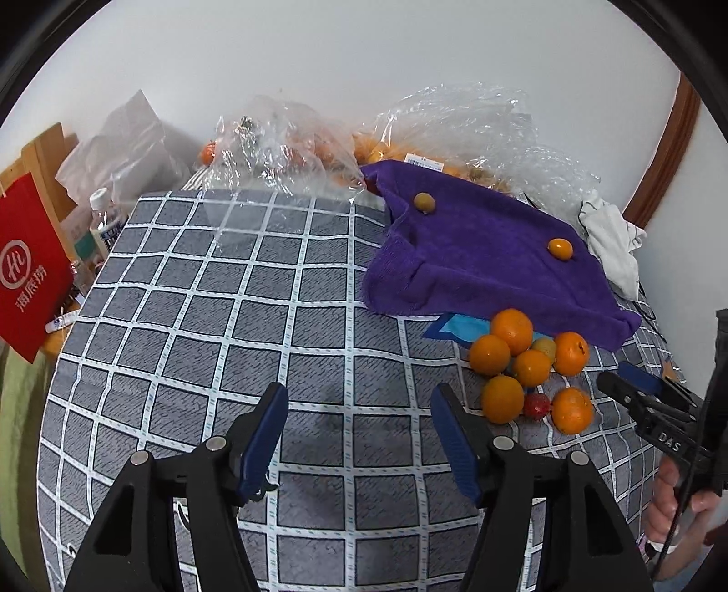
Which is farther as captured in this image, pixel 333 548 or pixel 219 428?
pixel 219 428

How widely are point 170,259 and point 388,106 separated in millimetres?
401

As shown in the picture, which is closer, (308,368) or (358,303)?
(308,368)

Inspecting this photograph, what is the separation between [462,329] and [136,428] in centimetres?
25.1

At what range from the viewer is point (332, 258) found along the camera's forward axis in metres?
0.236

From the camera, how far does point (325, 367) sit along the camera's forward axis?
18.1 cm

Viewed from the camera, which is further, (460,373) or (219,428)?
(460,373)

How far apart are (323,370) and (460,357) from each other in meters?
0.103

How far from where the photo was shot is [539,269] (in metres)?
0.300

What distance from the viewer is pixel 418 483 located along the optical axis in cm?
14.4

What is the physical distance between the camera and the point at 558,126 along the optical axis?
350 mm

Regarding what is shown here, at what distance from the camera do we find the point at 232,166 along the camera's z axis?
25.2 centimetres

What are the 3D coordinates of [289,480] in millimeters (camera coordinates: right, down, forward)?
(-39, 92, 133)

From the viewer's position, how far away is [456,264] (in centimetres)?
26.4

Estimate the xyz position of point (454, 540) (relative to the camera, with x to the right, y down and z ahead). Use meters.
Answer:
(0.057, 0.134, 0.121)

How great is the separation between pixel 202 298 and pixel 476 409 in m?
0.221

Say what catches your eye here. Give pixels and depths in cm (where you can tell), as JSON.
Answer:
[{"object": "white logo", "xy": [27, 269]}, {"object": "rumpled purple terry towel", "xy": [492, 255], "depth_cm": 29.1}]

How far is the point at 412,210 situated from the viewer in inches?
12.02
